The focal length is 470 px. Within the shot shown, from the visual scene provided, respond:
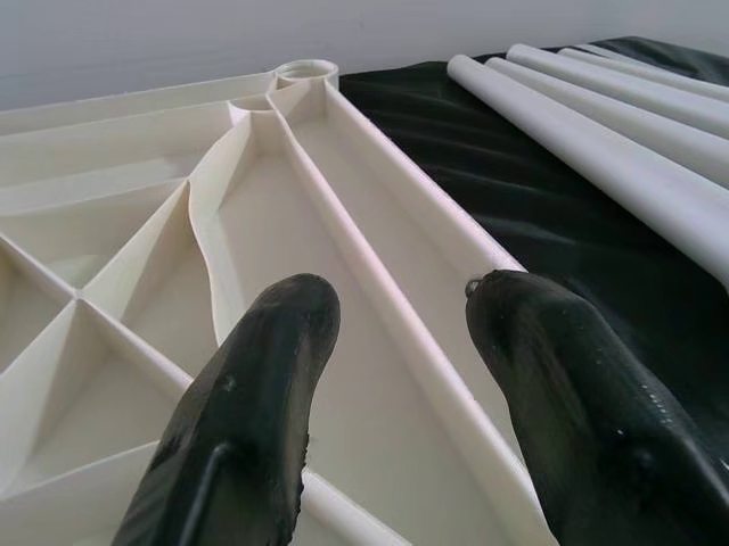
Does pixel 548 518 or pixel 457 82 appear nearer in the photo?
pixel 548 518

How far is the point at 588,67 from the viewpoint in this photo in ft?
1.536

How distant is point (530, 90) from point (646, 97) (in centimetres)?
9.8

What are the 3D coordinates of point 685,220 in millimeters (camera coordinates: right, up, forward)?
(172, 29, 250)

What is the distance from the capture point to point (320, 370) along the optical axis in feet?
0.277

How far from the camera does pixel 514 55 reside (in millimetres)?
537

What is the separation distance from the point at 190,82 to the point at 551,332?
50.9cm

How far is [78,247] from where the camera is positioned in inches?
10.05

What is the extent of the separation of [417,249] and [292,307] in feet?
0.583

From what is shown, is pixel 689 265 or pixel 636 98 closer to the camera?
pixel 689 265

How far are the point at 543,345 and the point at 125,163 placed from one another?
36.5cm

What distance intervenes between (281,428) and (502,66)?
54.1cm

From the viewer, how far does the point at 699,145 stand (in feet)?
1.080

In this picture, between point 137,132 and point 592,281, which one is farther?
point 137,132

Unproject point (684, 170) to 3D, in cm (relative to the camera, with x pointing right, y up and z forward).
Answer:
(19.7, 6.5, 28.7)

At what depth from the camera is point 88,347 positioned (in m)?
0.195

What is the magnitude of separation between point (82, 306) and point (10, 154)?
0.700ft

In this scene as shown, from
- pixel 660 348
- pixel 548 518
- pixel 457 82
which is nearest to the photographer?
pixel 548 518

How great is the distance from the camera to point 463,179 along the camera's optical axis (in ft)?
1.106

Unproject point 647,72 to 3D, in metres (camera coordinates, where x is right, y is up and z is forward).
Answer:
(0.271, 0.197, 0.447)

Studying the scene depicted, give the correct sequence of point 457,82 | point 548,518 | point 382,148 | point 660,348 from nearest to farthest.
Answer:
point 548,518 → point 660,348 → point 382,148 → point 457,82

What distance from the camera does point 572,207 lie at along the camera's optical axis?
307 millimetres

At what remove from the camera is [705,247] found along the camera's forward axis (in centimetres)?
23.9
